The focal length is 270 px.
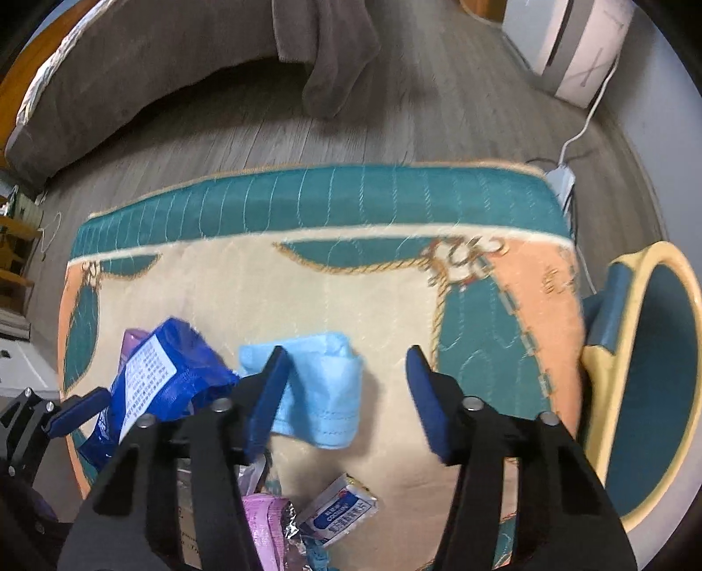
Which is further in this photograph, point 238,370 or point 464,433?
point 238,370

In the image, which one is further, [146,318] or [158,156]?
[158,156]

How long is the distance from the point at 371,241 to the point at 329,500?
15.3 cm

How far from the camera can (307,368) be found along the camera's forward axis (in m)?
0.12

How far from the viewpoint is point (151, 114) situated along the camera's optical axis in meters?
0.60

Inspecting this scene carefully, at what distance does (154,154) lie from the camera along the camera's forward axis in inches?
21.16

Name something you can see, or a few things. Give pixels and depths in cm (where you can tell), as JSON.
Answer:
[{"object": "small white sachet", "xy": [342, 505], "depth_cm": 11.6}, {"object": "brown cover", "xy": [131, 88]}, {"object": "white appliance", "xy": [574, 52]}, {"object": "light-blue face mask", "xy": [324, 395], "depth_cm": 10.7}, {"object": "power strip", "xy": [561, 175], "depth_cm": 32.5}]

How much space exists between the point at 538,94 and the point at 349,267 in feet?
2.66

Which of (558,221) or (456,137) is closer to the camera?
(558,221)

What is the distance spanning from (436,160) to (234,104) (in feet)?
1.73

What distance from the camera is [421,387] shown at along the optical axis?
0.09 metres

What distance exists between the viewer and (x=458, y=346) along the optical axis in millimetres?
135

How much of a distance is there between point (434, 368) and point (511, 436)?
0.245 ft

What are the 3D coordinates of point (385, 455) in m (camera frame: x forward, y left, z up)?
(0.129, -0.021, -0.094)

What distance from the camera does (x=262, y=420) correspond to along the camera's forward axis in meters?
0.08

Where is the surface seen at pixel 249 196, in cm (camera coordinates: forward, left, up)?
(16.4, 6.5, 6.1)

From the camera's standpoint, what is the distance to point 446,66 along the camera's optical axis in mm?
504

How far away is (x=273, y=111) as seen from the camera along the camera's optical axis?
1.664ft
